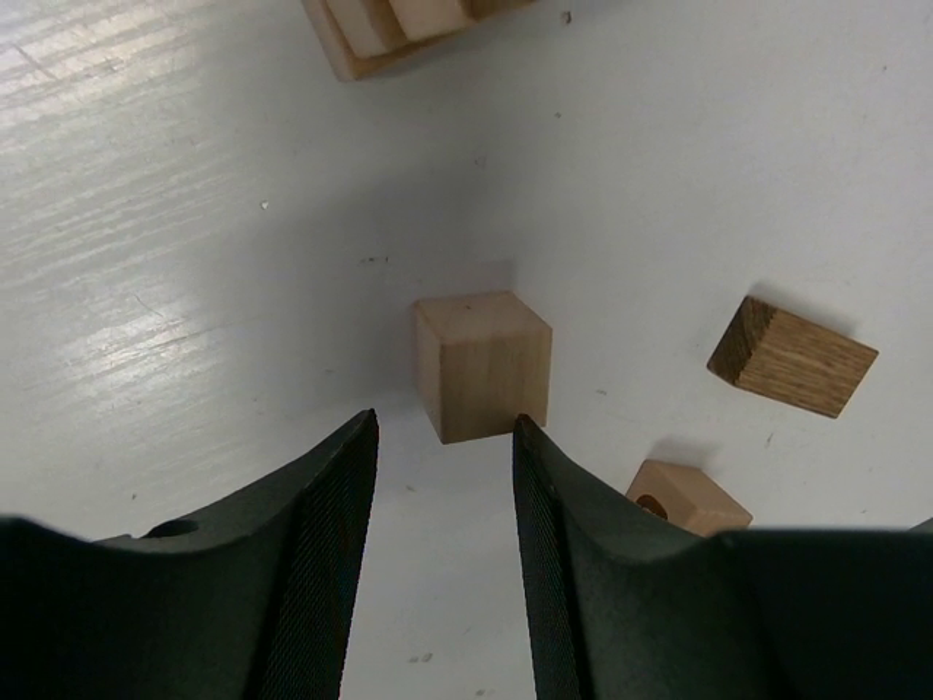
### Could you tell me the width of the darker brown wooden block? No need to be exact.
3 cm.

### closest to cam between the small light-brown wooden cube and the darker brown wooden block?
The small light-brown wooden cube.

